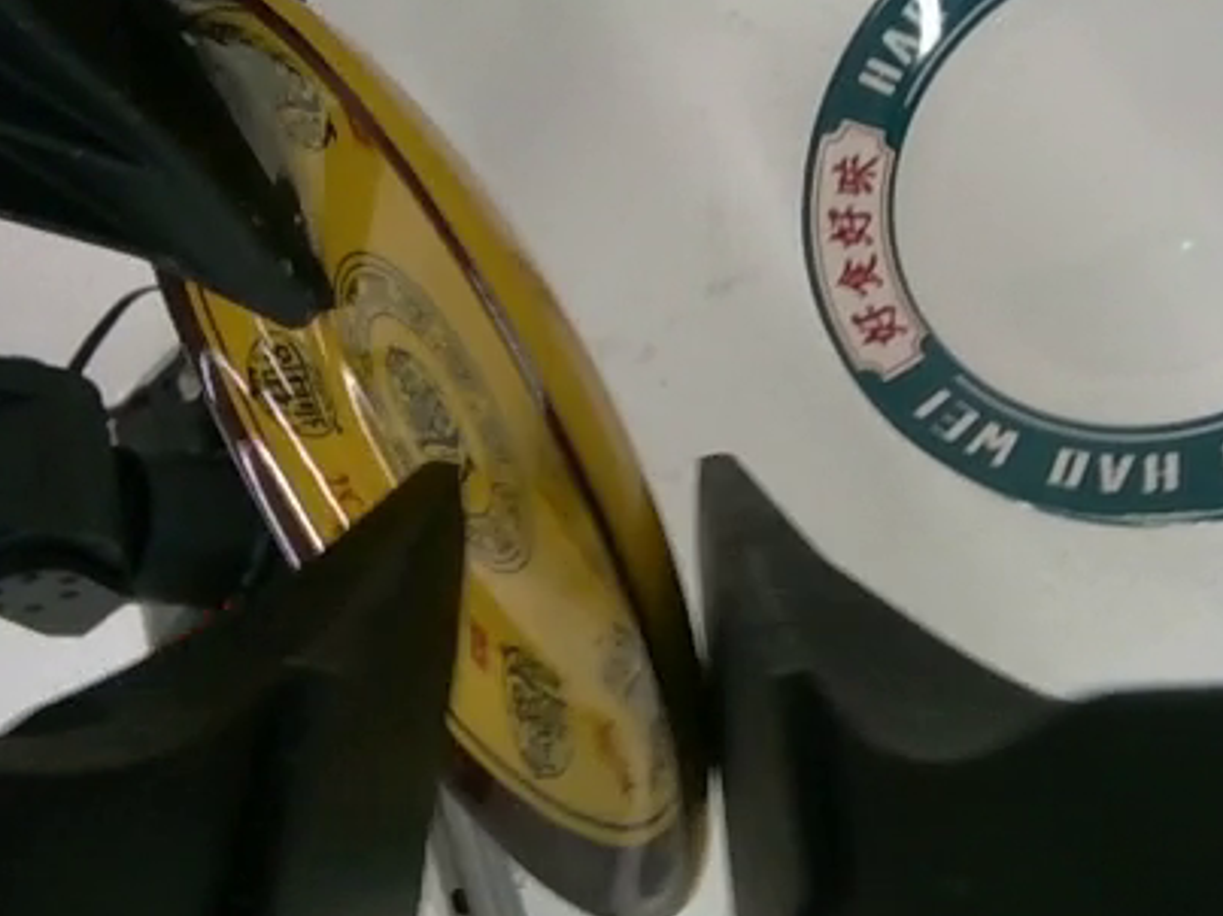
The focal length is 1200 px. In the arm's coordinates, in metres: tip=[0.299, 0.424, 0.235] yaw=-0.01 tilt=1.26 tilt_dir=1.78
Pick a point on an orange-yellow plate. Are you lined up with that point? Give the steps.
Orange-yellow plate: pixel (344, 426)
Going straight down, the gripper lands at: (1065, 600)
Error right in the image ~ -0.060 m
Error up in the image ~ 0.019 m
Image right, in the arm's axes = (cos(yaw), sin(yaw)) = (cos(-0.01), sin(-0.01)) = (1.000, -0.010)
Image up, in the arm's axes = (-sin(yaw), cos(yaw)) = (0.010, 1.000)
Move = error right * image right + error up * image up = -0.060 * (1.000, -0.010) + 0.019 * (0.010, 1.000) = (-0.060, 0.020) m
New position = tip + move = (0.299, 0.424) + (-0.060, 0.020) = (0.239, 0.444) m
Length of the move = sqrt((-0.060)**2 + 0.020**2) = 0.063 m
Lined up (within 0.02 m)? 0.063 >= 0.02, so no
